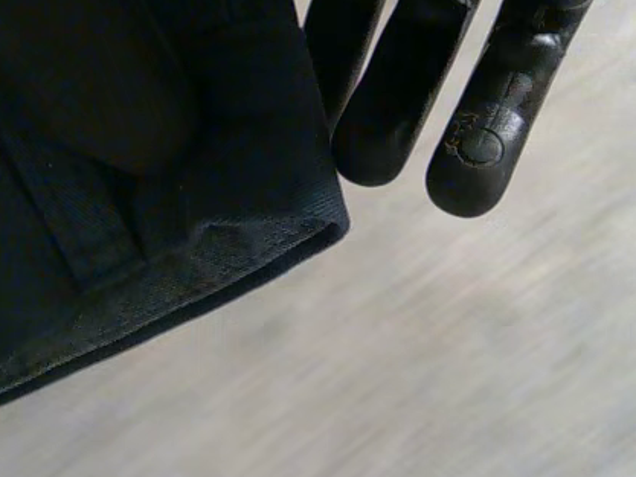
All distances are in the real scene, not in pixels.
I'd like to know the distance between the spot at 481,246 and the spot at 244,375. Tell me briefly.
Looks like 9.3 inches.

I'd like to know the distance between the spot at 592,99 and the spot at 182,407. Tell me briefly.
Looks like 18.8 inches.

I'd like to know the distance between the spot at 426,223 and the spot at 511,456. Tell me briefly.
Looks like 8.1 inches.

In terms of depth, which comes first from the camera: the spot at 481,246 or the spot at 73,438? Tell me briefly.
The nearer one is the spot at 73,438.

